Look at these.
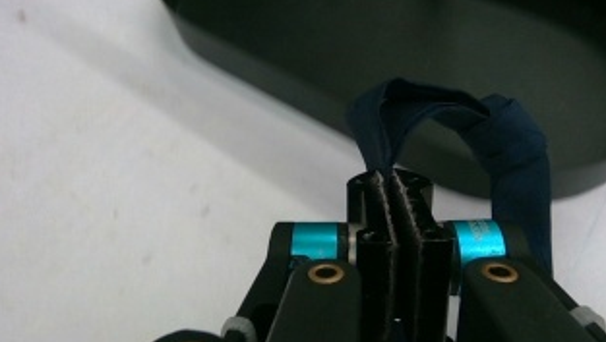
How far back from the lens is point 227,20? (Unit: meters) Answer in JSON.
{"result_m": 0.274}
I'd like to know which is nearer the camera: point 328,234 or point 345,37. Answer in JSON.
{"result": "point 328,234"}
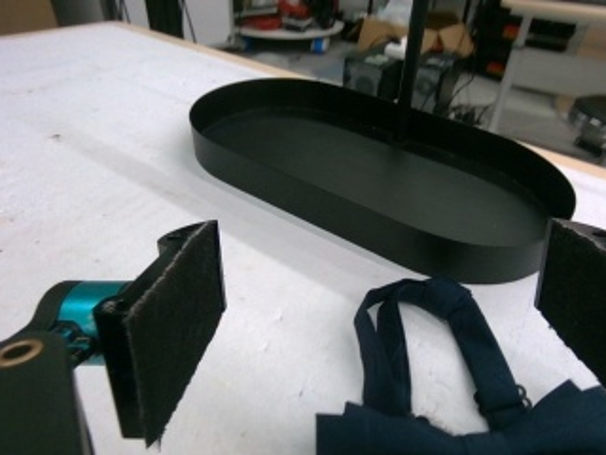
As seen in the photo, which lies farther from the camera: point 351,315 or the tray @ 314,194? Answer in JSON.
{"result": "tray @ 314,194"}
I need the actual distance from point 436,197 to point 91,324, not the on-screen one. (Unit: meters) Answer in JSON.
{"result_m": 0.263}
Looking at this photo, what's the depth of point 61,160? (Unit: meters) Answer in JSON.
{"result_m": 0.318}
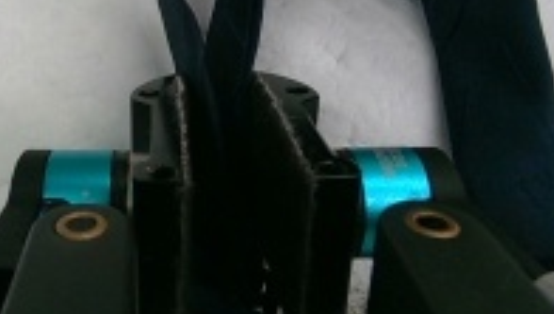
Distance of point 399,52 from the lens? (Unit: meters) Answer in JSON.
{"result_m": 0.121}
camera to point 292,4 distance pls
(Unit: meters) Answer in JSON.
{"result_m": 0.119}
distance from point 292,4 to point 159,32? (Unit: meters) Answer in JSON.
{"result_m": 0.026}
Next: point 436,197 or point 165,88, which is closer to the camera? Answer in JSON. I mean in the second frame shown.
{"result": "point 436,197"}
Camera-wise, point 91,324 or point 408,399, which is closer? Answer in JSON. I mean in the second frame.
{"result": "point 91,324"}
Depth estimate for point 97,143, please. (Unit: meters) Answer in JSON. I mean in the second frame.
{"result_m": 0.342}
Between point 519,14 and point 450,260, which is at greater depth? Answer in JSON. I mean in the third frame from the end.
{"result": "point 519,14"}
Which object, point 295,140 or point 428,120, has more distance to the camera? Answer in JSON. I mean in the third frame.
{"result": "point 428,120"}
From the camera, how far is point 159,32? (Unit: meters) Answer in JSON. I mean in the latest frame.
{"result_m": 0.114}
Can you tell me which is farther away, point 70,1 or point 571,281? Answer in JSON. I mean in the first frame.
{"result": "point 70,1"}
